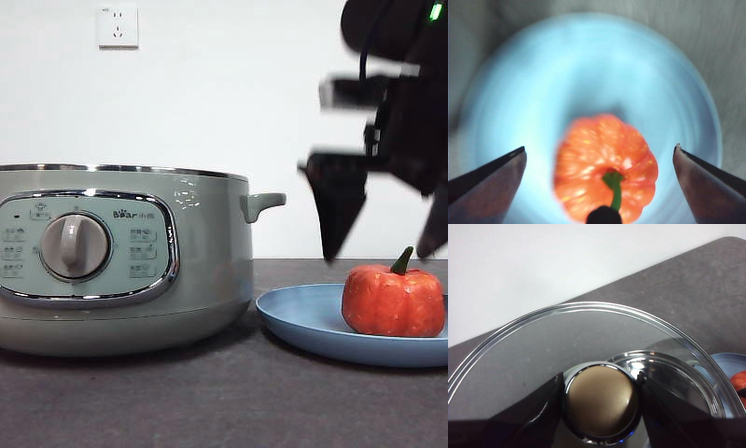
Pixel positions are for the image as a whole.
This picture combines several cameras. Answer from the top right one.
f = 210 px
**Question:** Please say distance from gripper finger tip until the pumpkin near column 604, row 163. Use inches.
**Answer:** 0.3

